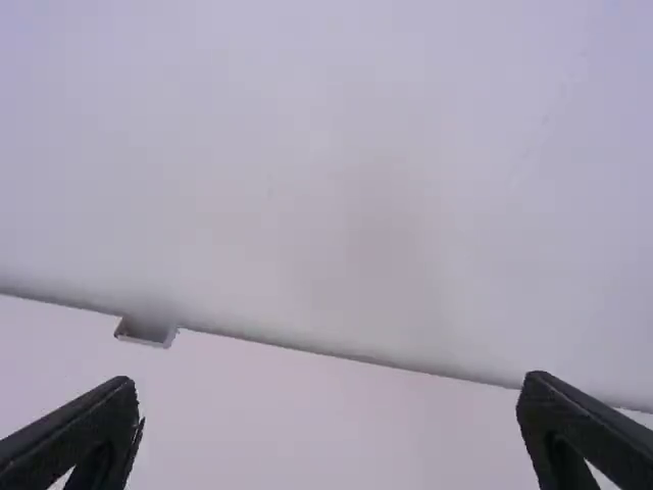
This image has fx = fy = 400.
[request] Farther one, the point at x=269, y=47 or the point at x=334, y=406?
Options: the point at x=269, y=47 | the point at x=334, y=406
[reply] the point at x=334, y=406
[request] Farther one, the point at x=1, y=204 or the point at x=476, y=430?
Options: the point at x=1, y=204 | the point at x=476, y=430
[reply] the point at x=476, y=430
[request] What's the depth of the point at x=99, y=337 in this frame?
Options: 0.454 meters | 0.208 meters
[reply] 0.454 meters
